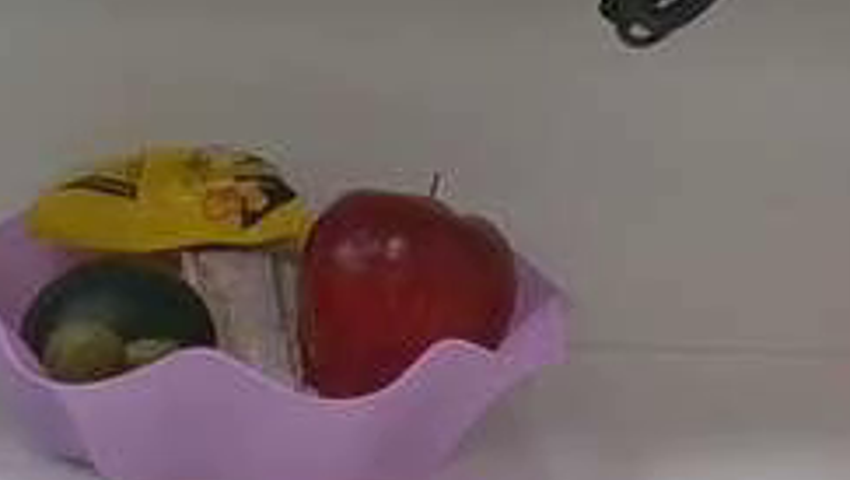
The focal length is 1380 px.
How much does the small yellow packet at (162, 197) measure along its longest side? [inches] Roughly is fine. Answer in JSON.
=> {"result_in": 3}
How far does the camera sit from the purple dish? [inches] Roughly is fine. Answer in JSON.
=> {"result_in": 16}
